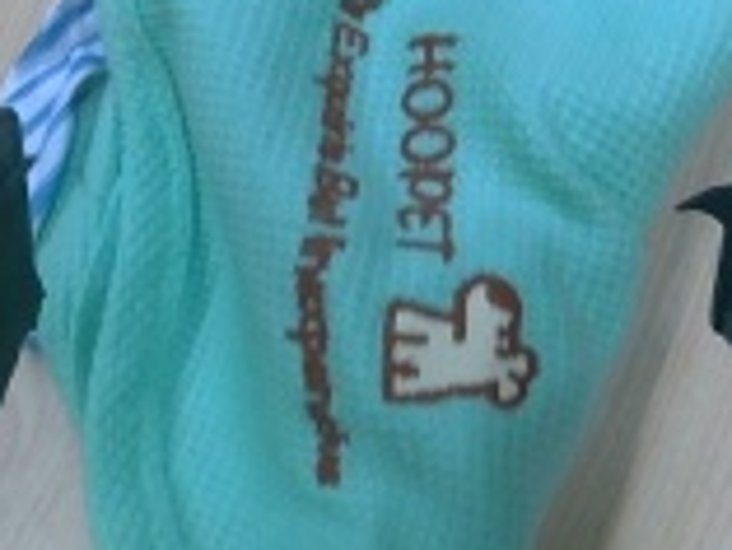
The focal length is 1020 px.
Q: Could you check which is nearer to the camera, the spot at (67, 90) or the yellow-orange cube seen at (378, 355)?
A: not in the image
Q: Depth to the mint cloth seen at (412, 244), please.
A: about 161mm
